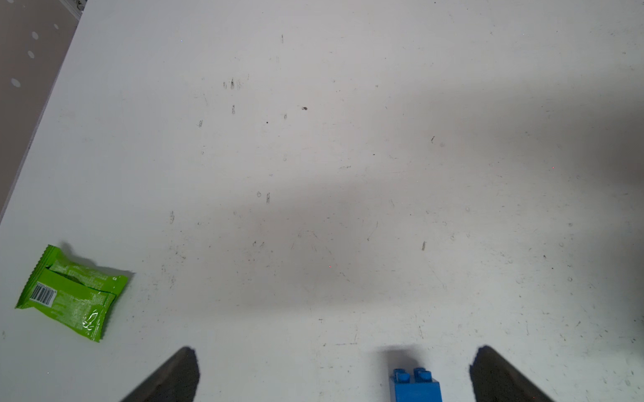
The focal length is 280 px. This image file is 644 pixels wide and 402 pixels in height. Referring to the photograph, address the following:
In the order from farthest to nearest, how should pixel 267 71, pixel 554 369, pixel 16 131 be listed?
pixel 16 131, pixel 267 71, pixel 554 369

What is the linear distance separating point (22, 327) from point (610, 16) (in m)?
0.714

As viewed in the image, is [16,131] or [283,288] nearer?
[283,288]

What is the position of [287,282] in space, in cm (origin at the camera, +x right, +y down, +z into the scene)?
(-3.1, 7.0, 25.7)

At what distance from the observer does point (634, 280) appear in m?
0.230

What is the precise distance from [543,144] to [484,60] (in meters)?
0.117

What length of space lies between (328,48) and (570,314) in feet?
1.184

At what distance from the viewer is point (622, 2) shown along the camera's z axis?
34.2cm

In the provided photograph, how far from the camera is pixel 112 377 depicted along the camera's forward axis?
0.243m

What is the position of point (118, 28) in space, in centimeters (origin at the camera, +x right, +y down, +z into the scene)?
(-28.4, -22.7, 40.4)

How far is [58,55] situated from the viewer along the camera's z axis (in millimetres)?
450

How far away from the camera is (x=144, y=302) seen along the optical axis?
263 millimetres

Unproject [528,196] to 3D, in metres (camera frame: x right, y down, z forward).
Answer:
(0.201, -0.004, 0.265)

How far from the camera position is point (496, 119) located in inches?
11.72

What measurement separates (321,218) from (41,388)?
272mm

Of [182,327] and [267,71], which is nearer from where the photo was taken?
[182,327]

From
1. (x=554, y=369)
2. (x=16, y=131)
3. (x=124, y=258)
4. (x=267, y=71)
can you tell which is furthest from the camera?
(x=16, y=131)

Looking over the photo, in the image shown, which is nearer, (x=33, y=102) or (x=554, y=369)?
(x=554, y=369)

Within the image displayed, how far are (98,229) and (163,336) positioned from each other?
0.129 metres

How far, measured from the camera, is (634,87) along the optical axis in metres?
0.297

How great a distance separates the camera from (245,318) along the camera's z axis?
0.250 meters

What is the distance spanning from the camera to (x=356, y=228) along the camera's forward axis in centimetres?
26.9

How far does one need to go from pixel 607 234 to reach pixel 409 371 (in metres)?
0.216
